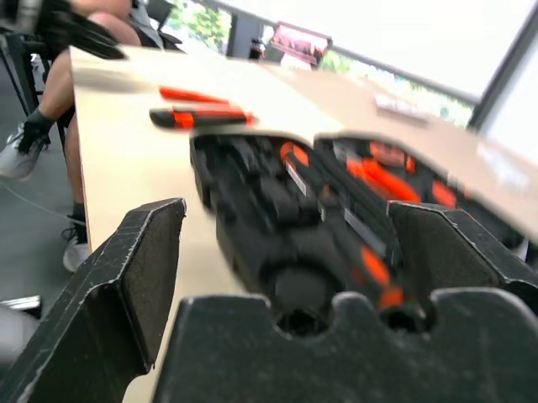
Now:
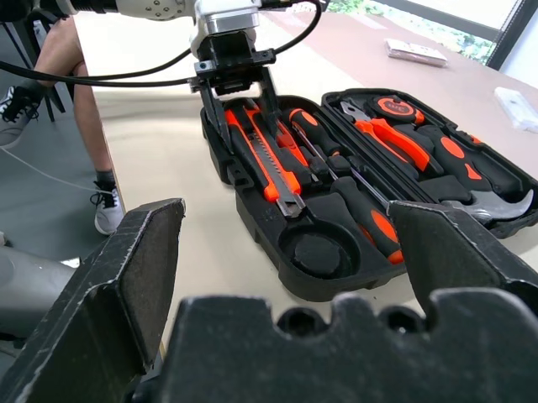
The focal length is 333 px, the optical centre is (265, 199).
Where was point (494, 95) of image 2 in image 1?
[477, 152]
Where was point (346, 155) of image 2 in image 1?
[336, 193]
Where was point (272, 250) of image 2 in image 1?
[251, 280]
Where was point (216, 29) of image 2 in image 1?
moved
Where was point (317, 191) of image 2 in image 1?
[304, 224]
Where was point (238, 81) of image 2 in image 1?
moved
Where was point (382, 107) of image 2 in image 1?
[373, 151]
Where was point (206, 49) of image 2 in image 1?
moved
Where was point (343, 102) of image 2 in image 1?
[335, 146]
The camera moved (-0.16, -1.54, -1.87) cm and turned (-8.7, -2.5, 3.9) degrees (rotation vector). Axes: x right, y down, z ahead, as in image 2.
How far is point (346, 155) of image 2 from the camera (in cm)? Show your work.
Same point in image 1: (336, 193)
Lens distortion: small
Corrected for the turn = (336, 193) rotated by (8.7, 2.5, -3.9) degrees = (350, 136)
Shift in y = 136 - 155 = -19 px
Pixels from centre = 136 - 199 = -63 px
Depth = (focal length * move down - pixels from centre * move ahead) / shift = (333 * (-1.54) - (-63) * (-1.87)) / (-19) = (-512.82 - 117.81) / (-19) = -630.63 / (-19) = 33.2 cm
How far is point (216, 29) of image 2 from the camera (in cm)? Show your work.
Same point in image 1: it moved, so can't triangulate
Depth by eye: about 26.4 cm
